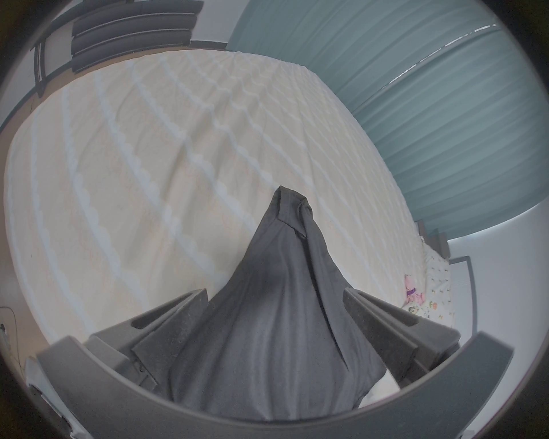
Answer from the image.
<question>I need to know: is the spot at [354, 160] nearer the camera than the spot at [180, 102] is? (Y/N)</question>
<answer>N</answer>
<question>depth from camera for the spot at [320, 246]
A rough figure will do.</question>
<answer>~25 centimetres</answer>
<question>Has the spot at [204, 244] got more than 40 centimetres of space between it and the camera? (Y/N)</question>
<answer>N</answer>
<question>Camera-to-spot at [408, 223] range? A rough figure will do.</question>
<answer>~77 centimetres</answer>
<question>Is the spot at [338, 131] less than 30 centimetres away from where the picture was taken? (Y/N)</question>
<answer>N</answer>
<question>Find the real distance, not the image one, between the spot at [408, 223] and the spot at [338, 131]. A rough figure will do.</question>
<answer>~78 centimetres</answer>
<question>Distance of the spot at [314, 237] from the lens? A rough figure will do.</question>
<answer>~24 centimetres</answer>
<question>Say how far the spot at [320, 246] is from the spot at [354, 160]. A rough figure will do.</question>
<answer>~42 centimetres</answer>
